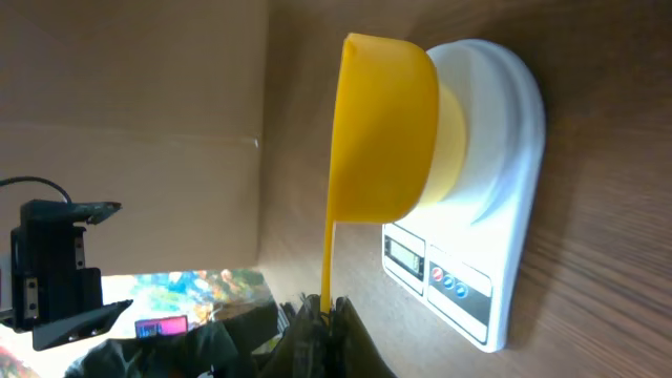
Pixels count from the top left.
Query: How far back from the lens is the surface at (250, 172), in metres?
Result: 1.026 m
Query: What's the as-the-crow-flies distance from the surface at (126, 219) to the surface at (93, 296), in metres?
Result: 0.667 m
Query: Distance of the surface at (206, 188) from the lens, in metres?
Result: 0.993 m
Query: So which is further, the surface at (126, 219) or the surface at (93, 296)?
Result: the surface at (126, 219)
